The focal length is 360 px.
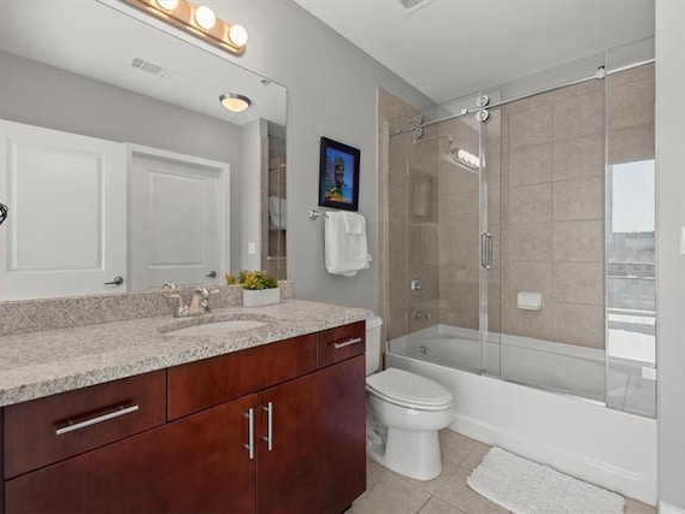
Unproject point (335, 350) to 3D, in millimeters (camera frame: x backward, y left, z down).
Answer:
(-1376, 29, 363)

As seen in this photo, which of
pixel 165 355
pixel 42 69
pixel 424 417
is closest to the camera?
pixel 165 355

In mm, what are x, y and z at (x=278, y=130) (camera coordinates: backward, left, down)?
(-1885, 341, -673)

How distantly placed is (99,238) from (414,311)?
2.20 metres

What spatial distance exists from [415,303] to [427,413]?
1.24 metres

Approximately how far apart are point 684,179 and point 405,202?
1.65 m

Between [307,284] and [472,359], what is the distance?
126 cm

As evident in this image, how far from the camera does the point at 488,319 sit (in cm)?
264

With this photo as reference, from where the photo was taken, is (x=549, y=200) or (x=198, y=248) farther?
(x=549, y=200)

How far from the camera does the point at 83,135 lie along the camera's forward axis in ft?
4.12

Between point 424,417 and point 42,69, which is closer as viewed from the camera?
point 42,69

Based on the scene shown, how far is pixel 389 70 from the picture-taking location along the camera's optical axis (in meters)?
2.71

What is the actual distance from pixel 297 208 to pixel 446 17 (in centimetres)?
145

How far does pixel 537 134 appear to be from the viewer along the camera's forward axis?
2741 mm

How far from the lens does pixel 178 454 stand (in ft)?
2.99

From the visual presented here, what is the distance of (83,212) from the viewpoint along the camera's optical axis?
1.25m

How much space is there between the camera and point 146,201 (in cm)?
142

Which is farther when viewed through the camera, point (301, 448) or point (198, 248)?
point (198, 248)

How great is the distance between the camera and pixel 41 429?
70 cm

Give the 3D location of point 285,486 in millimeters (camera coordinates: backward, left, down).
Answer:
(-1191, 191, 773)

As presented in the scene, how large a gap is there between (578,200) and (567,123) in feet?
1.83

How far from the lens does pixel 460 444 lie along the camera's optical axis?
6.81 ft

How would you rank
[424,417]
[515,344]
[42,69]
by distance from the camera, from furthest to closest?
[515,344], [424,417], [42,69]
